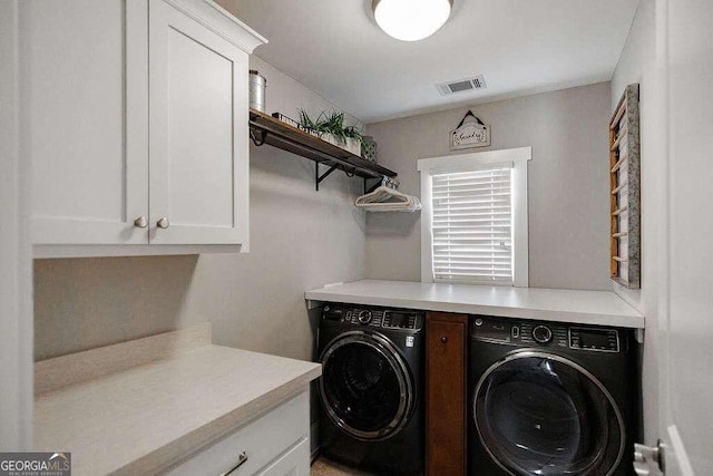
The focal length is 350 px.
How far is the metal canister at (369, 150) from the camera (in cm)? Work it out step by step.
Opposite edges: (369, 135), (369, 160)
True size ≈ 19.9 cm
Apparent size = 160 - 135 = 25 px
Depth = focal length * true size / apparent size = 350 * 19.9 / 25 = 278.6 cm
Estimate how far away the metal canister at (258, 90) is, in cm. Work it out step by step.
Opposite edges: (257, 70), (257, 110)
True size ≈ 18.5 cm
Apparent size = 110 - 70 = 40 px
Depth = focal length * true size / apparent size = 350 * 18.5 / 40 = 161.9 cm
